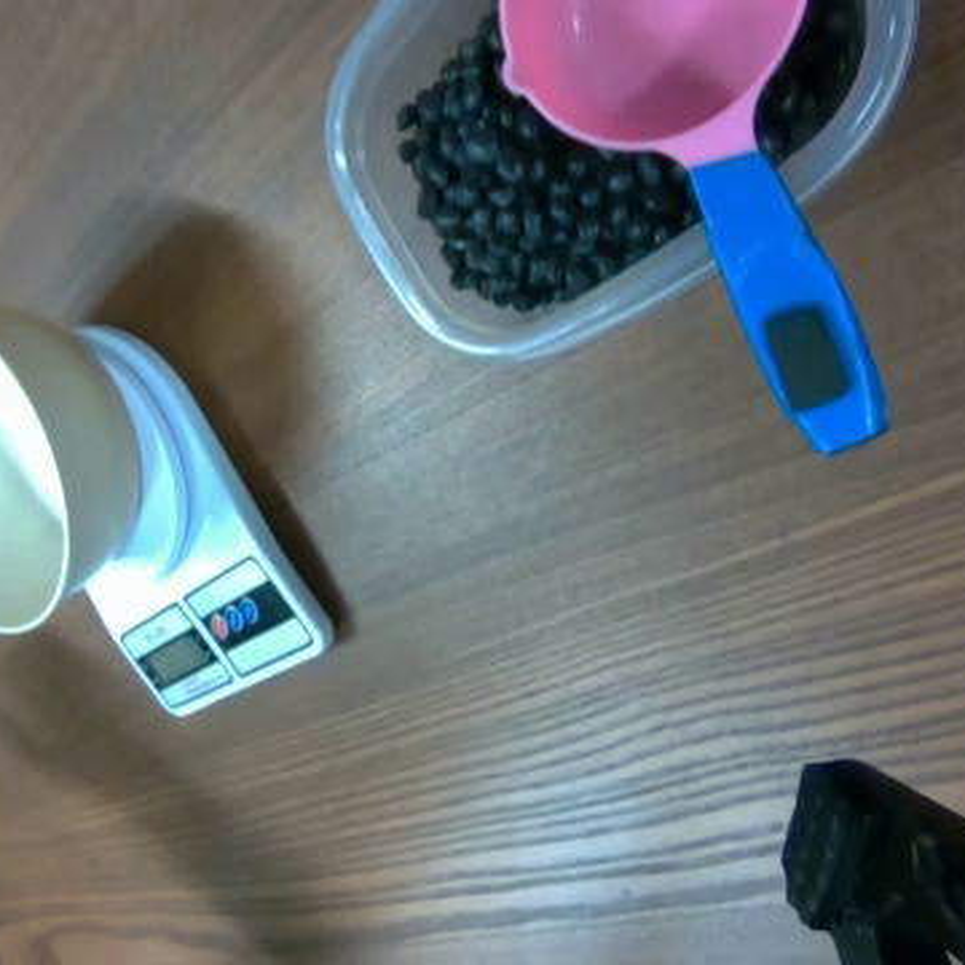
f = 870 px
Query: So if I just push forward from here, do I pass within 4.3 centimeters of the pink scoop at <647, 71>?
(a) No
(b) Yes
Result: a
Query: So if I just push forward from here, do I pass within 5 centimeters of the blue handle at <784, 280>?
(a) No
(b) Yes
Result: a
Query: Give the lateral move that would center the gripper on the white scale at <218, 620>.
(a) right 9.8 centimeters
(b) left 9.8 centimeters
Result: b
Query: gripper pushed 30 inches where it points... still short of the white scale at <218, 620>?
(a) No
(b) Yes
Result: a
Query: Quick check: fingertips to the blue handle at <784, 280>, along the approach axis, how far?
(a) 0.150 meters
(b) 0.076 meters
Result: a
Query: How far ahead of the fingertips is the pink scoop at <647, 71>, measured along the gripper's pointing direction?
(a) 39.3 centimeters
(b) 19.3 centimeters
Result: b
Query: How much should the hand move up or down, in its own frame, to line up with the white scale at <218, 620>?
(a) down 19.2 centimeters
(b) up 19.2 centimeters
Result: a
